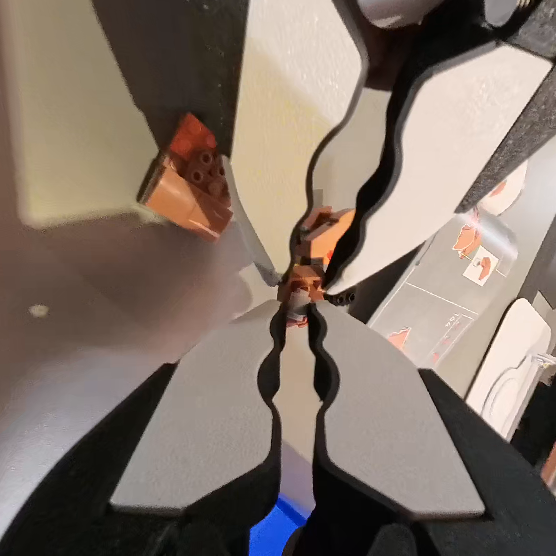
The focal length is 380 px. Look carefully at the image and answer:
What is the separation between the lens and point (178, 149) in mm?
158

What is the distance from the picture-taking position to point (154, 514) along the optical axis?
0.194 feet

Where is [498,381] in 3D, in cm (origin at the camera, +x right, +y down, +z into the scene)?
(24.9, 11.9, 40.0)

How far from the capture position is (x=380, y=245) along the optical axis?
123 mm

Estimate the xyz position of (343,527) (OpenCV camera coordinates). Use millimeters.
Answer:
(13, 50, 69)

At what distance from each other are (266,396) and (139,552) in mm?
49

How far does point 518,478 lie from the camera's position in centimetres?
6.3

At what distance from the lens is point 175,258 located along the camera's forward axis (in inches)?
6.90

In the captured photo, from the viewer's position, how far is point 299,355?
22.9 cm

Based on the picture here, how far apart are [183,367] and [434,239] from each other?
0.176m

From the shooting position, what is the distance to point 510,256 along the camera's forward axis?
11.11 inches

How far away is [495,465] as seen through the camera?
65 mm

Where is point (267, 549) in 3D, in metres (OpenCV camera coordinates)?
(-0.006, 0.175, 0.221)

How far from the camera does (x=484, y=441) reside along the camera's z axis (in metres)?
0.070
